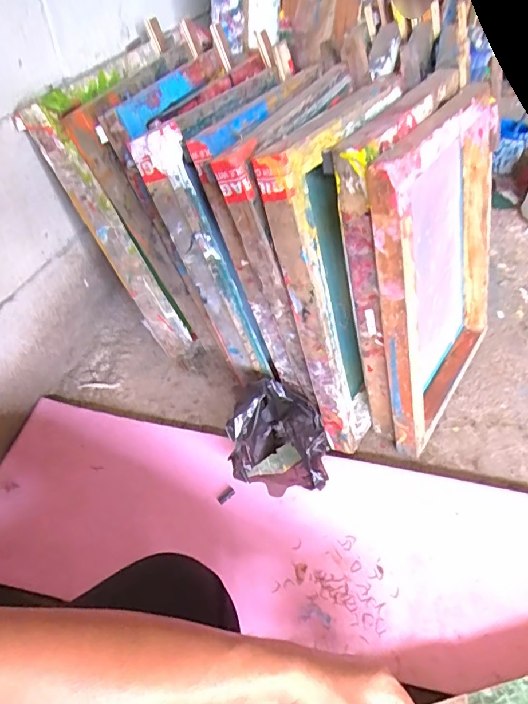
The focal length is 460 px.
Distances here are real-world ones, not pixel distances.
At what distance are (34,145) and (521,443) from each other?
0.853m

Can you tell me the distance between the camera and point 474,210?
0.740 m

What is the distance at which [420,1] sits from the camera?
6.157 ft

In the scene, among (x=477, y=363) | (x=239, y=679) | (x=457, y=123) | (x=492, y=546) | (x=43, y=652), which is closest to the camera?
(x=43, y=652)

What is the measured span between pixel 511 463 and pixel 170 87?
75.4 centimetres

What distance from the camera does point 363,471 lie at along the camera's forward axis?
690 mm

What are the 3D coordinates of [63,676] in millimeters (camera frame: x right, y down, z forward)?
(-134, 217, 305)

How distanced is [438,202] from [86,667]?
26.31 inches

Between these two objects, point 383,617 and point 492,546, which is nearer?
point 383,617

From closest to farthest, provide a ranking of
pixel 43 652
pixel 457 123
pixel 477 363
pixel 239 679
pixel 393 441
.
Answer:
pixel 43 652, pixel 239 679, pixel 457 123, pixel 393 441, pixel 477 363

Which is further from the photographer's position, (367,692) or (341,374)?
(341,374)

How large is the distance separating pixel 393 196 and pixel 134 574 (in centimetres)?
47.8

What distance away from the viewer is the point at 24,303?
662 millimetres

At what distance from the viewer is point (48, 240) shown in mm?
675

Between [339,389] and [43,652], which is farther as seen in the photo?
[339,389]

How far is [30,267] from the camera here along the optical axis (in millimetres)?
648

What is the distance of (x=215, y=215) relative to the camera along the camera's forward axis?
1.857ft

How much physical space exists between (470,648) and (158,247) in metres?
0.663

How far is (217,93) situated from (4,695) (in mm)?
699

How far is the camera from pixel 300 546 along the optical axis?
613mm

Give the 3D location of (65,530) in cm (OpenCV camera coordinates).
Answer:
(-27.1, 24.4, 62.2)

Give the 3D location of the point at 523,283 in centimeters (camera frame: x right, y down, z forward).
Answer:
(58.0, -15.4, 101.8)

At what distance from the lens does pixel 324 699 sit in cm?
38.1
